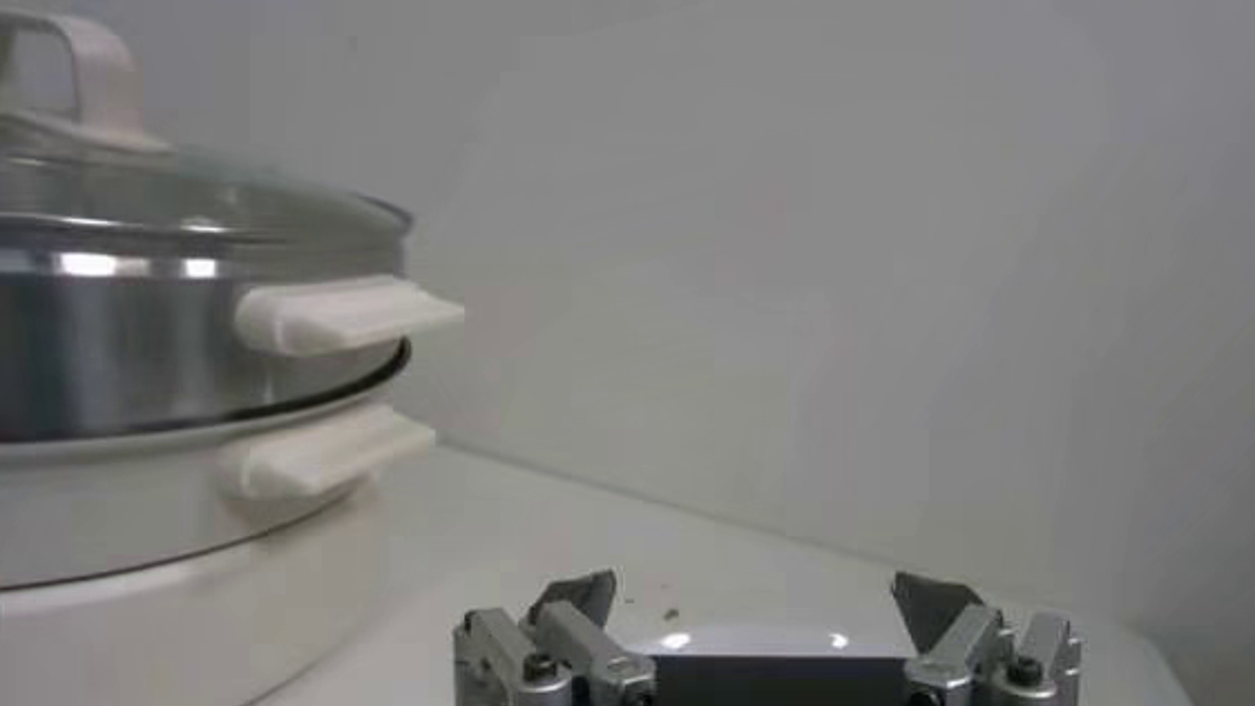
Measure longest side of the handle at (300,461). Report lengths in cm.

Maybe 8.8 cm.

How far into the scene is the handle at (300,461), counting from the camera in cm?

Depth: 28.6 cm.

